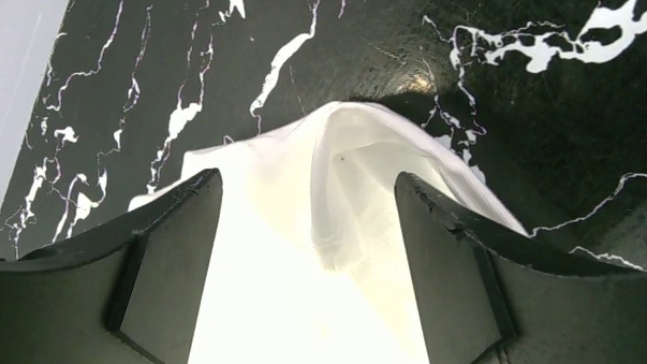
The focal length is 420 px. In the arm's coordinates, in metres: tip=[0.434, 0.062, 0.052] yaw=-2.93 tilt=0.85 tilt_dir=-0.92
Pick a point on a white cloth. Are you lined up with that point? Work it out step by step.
White cloth: at (308, 296)
Spot straight below the gripper: (336, 168)
Gap right in the picture ≈ -0.015 m
Gap up in the picture ≈ -0.062 m
Picture right, in the arm's axes = (cos(yaw), sin(yaw)) = (cos(-2.93), sin(-2.93)) = (-0.978, -0.210)
Picture up, in the arm's axes = (-sin(yaw), cos(yaw)) = (0.210, -0.978)
Move = gap right × picture right + gap up × picture up = -0.015 × (-0.978, -0.210) + (-0.062) × (0.210, -0.978) = (0.002, 0.064) m
New position = tip + move = (0.434, 0.062) + (0.002, 0.064) = (0.436, 0.126) m
Length of the move = √(0.002² + 0.064²) = 0.064 m
Lined up (within 0.02 m)? 0.064 ≥ 0.02, so no
